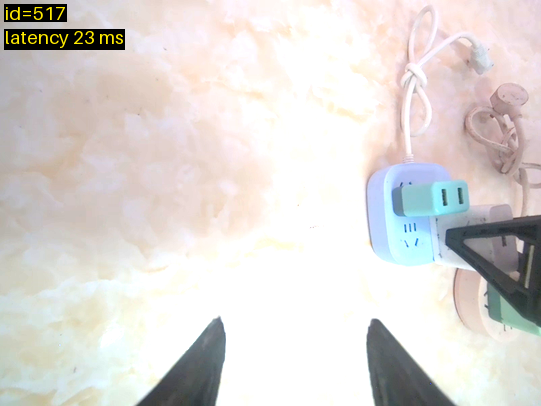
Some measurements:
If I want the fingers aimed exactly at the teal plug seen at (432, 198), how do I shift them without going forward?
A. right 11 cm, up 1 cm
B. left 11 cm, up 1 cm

A

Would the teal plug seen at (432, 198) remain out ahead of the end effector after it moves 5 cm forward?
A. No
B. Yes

B

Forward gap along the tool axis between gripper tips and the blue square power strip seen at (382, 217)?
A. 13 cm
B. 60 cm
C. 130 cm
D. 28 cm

A

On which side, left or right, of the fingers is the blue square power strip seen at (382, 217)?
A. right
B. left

A

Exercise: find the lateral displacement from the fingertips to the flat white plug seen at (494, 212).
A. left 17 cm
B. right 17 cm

B

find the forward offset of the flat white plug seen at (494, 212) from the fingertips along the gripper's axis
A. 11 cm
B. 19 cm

A

